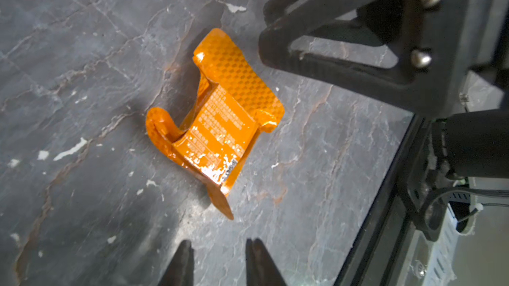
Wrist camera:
Viewed through the wrist-mounted camera, the orange cookie packet @ 237,110 is displaced vertically from the gripper's boresight by 0.03 meters up.
Along the gripper's pointing direction, the orange cookie packet @ 237,110 lies ahead of the fingertips by 0.06 meters.
The left/right gap between the gripper fingers and the orange cookie packet @ 237,110 measures 0.01 meters right.
